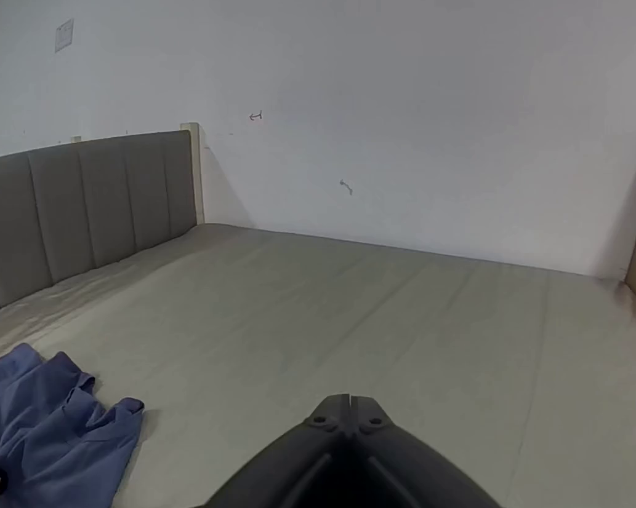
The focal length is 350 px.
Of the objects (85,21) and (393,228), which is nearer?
(393,228)

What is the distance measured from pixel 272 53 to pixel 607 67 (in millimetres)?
1034

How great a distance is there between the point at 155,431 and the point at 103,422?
0.250 feet

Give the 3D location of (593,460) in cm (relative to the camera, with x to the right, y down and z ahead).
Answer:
(33.7, 26.1, 29.4)

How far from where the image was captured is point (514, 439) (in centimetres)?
35.5

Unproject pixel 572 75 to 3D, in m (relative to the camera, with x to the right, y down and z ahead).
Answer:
(0.690, -0.497, 0.711)

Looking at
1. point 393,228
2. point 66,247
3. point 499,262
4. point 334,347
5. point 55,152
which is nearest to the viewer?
point 334,347

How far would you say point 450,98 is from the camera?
0.877m

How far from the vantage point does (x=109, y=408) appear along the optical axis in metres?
0.408

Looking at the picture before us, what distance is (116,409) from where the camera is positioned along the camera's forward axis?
390 millimetres

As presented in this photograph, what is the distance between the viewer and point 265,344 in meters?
0.574

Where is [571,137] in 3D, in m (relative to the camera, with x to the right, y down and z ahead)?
(0.699, -0.329, 0.771)

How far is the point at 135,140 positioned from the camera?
972 mm

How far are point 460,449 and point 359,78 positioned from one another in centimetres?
97.7

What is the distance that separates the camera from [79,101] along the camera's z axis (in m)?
1.478

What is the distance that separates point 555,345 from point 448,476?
635 mm

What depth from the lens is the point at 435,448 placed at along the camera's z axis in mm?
363

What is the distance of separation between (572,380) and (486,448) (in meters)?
0.227

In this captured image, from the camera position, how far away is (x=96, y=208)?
87.7 centimetres

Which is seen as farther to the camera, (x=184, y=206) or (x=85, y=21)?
(x=85, y=21)

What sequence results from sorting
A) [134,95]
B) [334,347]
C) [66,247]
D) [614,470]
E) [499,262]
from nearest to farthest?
[614,470], [334,347], [66,247], [499,262], [134,95]

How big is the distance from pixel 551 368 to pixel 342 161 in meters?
0.823

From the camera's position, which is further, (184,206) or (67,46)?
(67,46)
